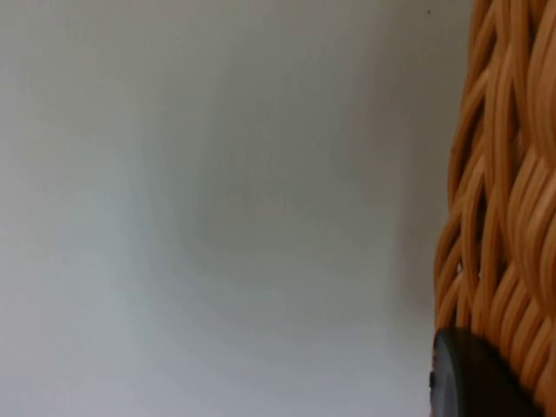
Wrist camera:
For the surface at <215, 391> versus the surface at <88, 100>, the deeper object is the surface at <215, 391>.
For the surface at <104, 54> versus the surface at <429, 68>, the deeper object is the surface at <429, 68>.
Between the surface at <314, 55> and the surface at <133, 284>, the distance is 10.6 centimetres.
Straight-line distance, the surface at <88, 100> to the surface at <367, 145>: 10.5 centimetres.
